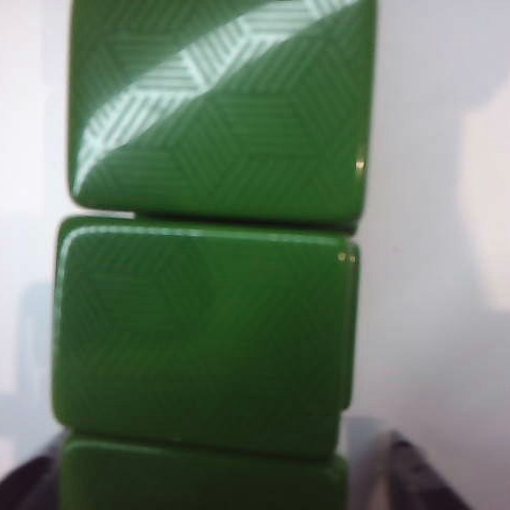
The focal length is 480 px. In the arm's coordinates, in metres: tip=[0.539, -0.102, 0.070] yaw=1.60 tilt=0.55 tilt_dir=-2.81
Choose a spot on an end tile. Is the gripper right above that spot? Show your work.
End tile: pixel (204, 481)
Going straight down, the gripper lands at: (228, 449)
Error right in the image ≈ 0.003 m
Error up in the image ≈ 0.005 m, ignoring height (the point only appears below the landing spot because of the viewpoint)
Image right, in the arm's axes = (cos(yaw), sin(yaw)) = (cos(1.60), sin(1.60)) = (-0.029, 1.000)
Image up, in the arm's axes = (-sin(yaw), cos(yaw)) = (-1.000, -0.029)
Move = error right × image right + error up × image up = 0.003 × (-0.029, 1.000) + 0.005 × (-1.000, -0.029) = (-0.005, 0.003) m
Goal = tip + move = (0.539, -0.102) + (-0.005, 0.003) = (0.534, -0.099) m
Length of the move = √((-0.005)² + 0.003²) = 0.006 m
Lined up (within 0.02 m)? 0.006 < 0.02, so yes
